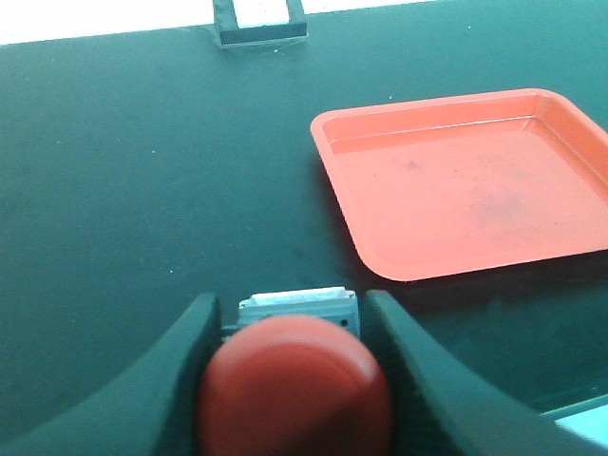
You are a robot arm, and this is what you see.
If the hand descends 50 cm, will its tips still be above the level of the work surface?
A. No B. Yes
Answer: A.
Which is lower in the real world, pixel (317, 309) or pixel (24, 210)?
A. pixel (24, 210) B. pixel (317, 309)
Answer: A.
